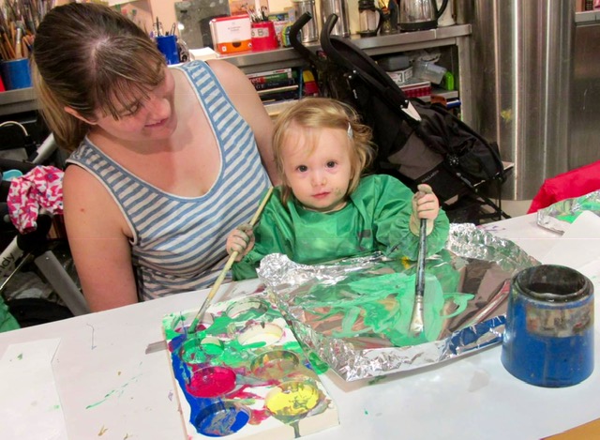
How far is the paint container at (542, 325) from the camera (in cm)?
57.8
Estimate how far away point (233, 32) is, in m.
1.981
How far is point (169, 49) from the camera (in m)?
1.837
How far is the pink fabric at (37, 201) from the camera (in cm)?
118.9
